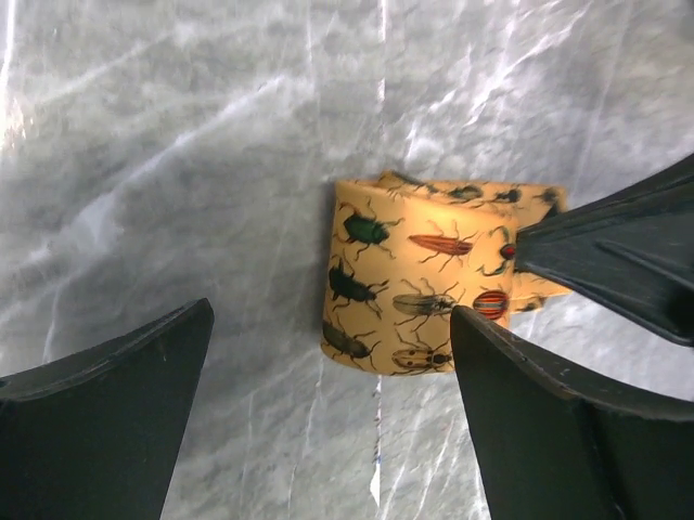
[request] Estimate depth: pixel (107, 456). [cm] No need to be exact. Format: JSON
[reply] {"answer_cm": 9}
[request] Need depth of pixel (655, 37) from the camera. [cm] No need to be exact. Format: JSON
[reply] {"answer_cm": 31}
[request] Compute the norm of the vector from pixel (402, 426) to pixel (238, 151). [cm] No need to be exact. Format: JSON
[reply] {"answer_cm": 16}
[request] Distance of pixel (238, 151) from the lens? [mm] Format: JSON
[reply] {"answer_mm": 152}
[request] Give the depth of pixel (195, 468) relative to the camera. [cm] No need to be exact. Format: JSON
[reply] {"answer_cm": 16}
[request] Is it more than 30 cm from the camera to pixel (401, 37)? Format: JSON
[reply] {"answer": false}
